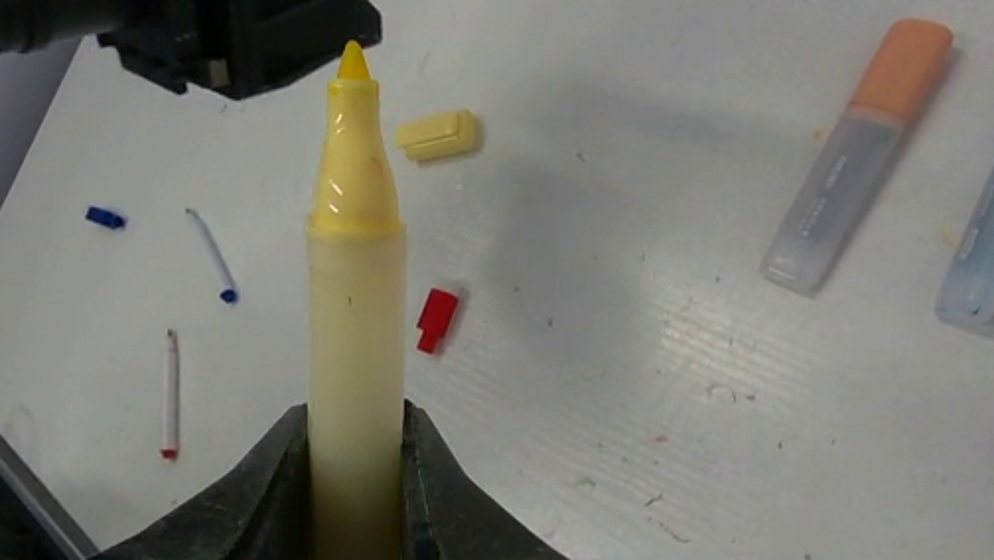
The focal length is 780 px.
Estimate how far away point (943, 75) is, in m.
0.317
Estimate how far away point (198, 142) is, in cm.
56.6
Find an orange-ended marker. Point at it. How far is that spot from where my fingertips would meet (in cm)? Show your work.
Where the fingertips would meet: pixel (355, 425), depth ≈ 14.9 cm
Orange-ended marker: pixel (849, 174), depth ≈ 31.7 cm
Ahead = object depth − fingertip depth = 31.7 − 14.9 = 16.8 cm
Right of the fingertips ≈ 19.7 cm
Down from the fingertips ≈ -8.2 cm
Distance = √(ahead² + right² + down²) = √(16.8² + 19.7² + (-8.2)²) = 27.2 cm
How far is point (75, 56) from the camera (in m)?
0.685
